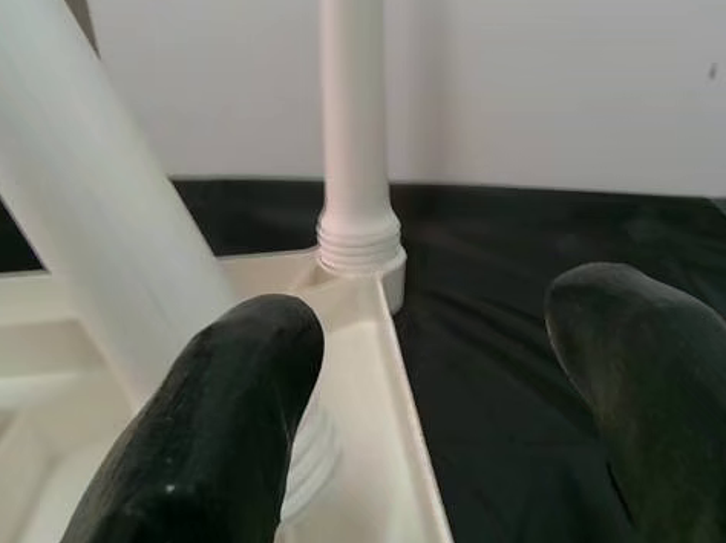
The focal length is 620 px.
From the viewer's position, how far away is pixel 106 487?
0.062 meters

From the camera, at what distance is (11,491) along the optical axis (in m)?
0.270

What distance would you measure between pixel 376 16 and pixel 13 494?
0.294m

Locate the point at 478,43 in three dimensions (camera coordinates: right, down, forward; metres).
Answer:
(0.081, -0.159, 0.425)

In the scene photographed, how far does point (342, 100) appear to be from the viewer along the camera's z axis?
362 mm

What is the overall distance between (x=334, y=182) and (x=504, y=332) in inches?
5.80

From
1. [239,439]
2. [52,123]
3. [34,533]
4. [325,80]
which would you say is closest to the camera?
[239,439]

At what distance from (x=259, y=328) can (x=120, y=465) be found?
0.026m

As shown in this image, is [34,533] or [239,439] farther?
[34,533]

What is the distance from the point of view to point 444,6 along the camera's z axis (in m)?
0.420

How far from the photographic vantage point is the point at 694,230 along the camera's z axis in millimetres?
436

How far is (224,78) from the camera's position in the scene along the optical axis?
47.3 cm

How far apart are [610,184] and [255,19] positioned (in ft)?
0.932

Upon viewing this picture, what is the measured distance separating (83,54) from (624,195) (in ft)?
1.248

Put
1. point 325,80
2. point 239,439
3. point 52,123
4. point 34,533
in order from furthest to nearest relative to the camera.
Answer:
1. point 325,80
2. point 34,533
3. point 52,123
4. point 239,439

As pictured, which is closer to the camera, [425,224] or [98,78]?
[98,78]

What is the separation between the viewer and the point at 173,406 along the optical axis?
0.222 ft

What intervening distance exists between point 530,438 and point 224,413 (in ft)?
0.920

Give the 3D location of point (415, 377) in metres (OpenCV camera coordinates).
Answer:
(0.031, 0.062, 0.367)

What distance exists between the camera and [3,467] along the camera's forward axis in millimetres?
281

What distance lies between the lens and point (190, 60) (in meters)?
0.474

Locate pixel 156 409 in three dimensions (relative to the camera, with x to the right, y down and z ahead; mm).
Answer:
(-22, 15, 68)

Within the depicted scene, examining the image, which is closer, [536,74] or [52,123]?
[52,123]
